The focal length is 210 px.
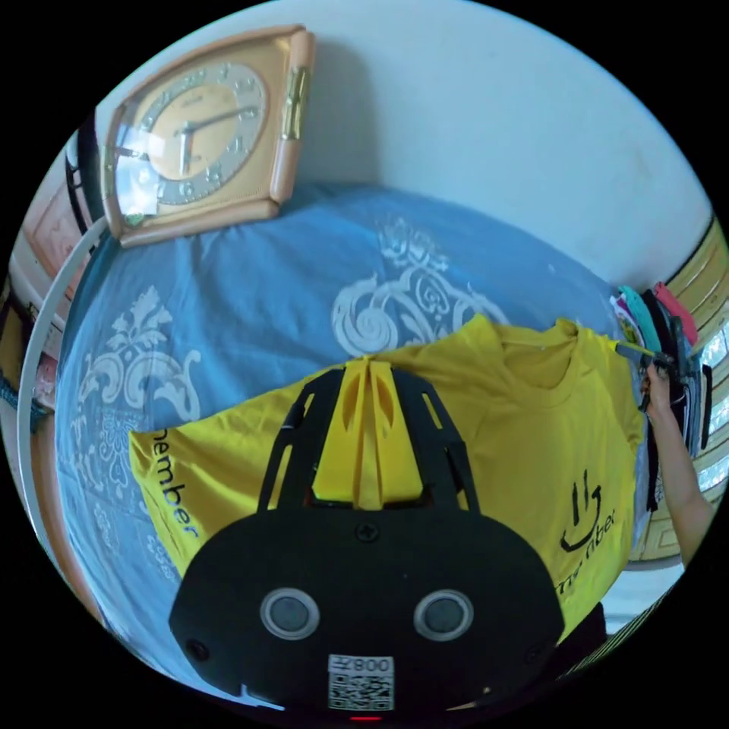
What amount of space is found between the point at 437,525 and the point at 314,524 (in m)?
0.034

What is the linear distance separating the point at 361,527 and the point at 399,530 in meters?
0.010

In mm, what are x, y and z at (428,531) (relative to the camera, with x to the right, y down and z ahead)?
(17, 43, 46)

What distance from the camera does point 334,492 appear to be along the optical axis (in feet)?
0.200

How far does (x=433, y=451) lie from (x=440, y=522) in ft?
0.094

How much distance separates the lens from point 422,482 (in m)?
0.064

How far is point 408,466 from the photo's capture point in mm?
69

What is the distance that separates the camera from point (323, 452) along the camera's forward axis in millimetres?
72

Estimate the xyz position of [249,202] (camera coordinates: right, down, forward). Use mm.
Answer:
(-178, -253, 231)

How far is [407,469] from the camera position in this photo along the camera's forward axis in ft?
0.223

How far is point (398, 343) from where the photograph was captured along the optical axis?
0.720 ft

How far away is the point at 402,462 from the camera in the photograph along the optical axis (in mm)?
70

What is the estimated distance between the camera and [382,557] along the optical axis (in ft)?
0.134

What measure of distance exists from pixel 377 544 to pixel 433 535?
0.049 feet

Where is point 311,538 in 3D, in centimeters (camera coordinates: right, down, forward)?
(-1.5, 4.4, 4.4)

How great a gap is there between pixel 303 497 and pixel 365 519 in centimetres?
2.2

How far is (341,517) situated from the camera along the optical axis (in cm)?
5.0
